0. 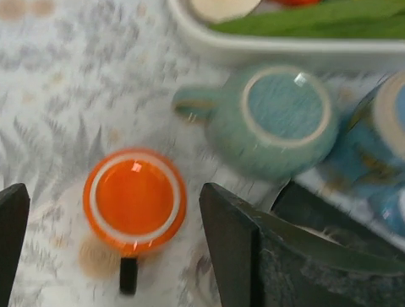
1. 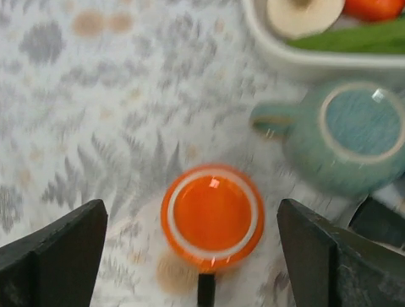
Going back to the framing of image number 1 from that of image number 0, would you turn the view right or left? Left
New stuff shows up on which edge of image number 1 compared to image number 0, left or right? Left
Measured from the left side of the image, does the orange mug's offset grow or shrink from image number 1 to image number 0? Shrink
